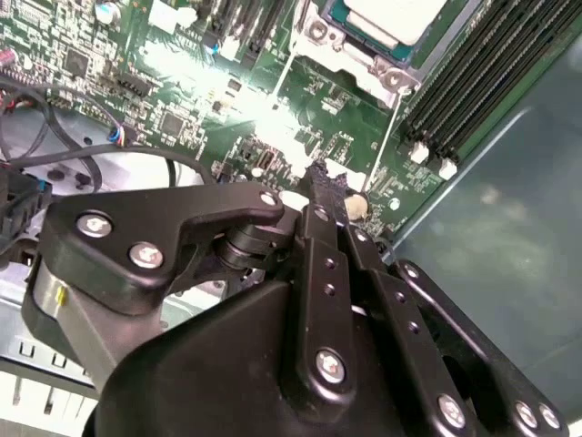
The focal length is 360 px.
What is the true 3D distance from the cpu cover at (356, 65) to the spot at pixel (56, 248)?
[A] 23.7 cm [B] 11.0 cm [C] 16.1 cm
[C]
Would you say the spot at pixel (411, 66) lies more than 26 cm from where the camera is?
[A] No [B] Yes
[A]
Taking depth into account, what's the distance between the spot at pixel (231, 309) and the spot at pixel (346, 68)?
[A] 15.1 cm [B] 9.0 cm [C] 5.4 cm [D] 3.2 cm
[A]
The spot at pixel (115, 116): less than 29 cm from camera?
[A] Yes [B] No
[A]
Along the viewing direction, how far away is the spot at pixel (231, 309)?
[A] 4.9 cm [B] 7.3 cm
[B]
Quick one: the spot at pixel (160, 291) or the spot at pixel (346, 68), which is farther out from the camera?
[A] the spot at pixel (160, 291) [B] the spot at pixel (346, 68)
[B]
Farther one, the spot at pixel (56, 248) or the cpu cover at (356, 65)?
[A] the cpu cover at (356, 65) [B] the spot at pixel (56, 248)
[A]
